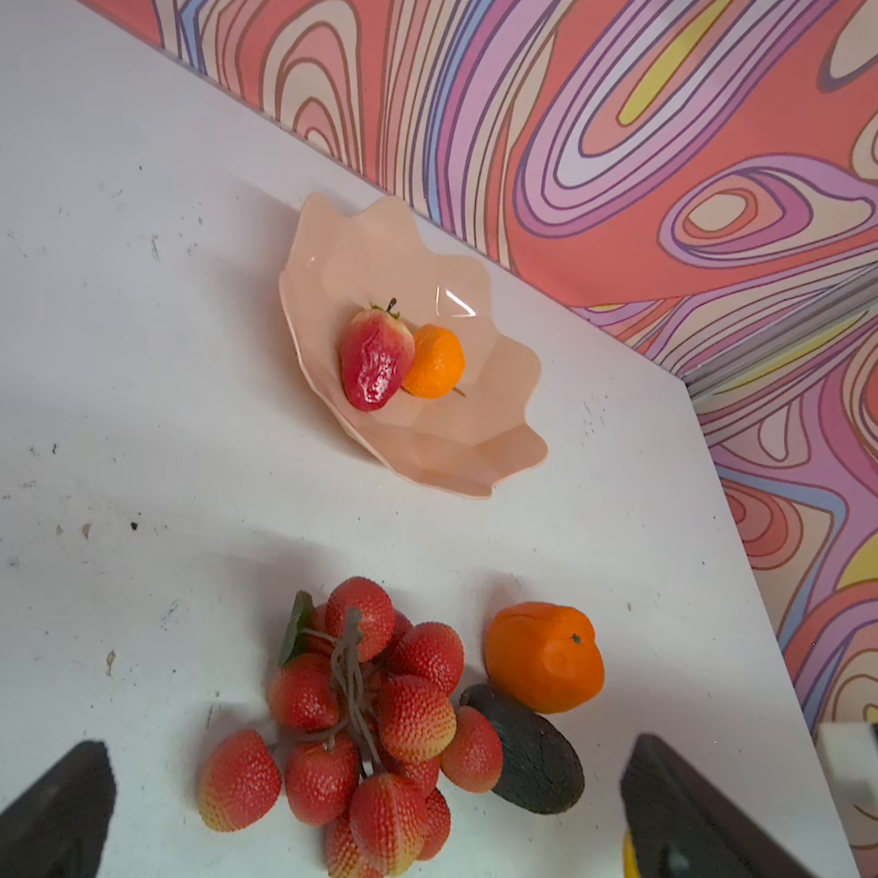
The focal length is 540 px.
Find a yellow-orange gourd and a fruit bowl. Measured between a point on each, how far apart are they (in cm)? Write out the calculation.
Yellow-orange gourd: pixel (542, 653), depth: about 36.0 cm
Fruit bowl: pixel (461, 441), depth: about 45.5 cm
Offset in the image plane: about 14.0 cm
Depth offset = 45.5 - 36.0 = 9.5 cm
Distance = sqrt(offset in the image plane^2 + depth offset^2) = sqrt(14.0^2 + 9.5^2) = 16.9 cm
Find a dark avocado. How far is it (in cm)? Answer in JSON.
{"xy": [542, 768], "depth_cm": 33.2}
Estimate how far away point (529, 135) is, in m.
0.586
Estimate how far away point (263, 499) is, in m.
0.351
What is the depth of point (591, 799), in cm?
41.0
